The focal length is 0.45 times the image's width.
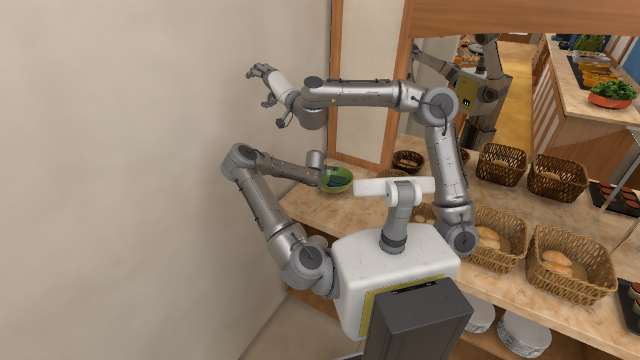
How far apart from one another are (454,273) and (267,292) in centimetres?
136.0

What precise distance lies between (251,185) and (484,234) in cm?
109.8

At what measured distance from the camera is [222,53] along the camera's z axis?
1.01m

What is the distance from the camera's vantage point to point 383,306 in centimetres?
65.9

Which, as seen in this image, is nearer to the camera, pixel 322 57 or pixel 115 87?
pixel 115 87

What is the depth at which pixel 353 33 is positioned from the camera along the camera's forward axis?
1.49 m

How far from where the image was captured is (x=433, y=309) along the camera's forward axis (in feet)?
2.15

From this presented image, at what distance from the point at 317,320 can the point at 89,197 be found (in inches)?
63.68

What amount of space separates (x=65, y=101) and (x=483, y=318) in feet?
5.73

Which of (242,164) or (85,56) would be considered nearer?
(85,56)

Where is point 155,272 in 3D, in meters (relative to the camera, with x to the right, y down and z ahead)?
(-0.577, 0.324, 1.043)

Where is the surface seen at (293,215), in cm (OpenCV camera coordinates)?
(-13.7, 18.4, 154.1)

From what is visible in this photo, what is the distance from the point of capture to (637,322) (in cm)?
105.5

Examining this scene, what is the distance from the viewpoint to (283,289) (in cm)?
206.0

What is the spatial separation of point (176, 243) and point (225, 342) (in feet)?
2.69

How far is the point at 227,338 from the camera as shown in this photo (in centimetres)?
160.5

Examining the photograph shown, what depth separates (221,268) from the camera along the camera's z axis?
1.37 m

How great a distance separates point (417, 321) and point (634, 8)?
3.912 ft

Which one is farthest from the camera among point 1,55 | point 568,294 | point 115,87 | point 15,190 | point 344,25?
point 344,25

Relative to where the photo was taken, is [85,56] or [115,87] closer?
[85,56]

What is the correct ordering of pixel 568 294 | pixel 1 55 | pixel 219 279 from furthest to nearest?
pixel 219 279 > pixel 568 294 > pixel 1 55

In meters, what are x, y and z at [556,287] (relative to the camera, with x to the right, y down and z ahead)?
(0.892, 0.406, 1.122)

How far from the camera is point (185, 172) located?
40.36 inches
